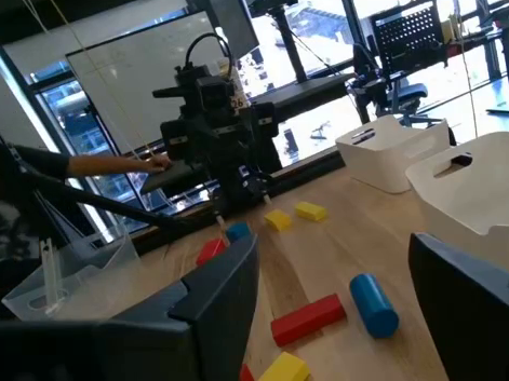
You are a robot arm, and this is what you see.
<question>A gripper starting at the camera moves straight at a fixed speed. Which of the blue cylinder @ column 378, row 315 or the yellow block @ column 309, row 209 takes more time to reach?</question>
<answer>The yellow block.</answer>
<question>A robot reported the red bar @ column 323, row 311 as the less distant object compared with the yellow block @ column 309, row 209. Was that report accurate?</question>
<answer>Yes.</answer>
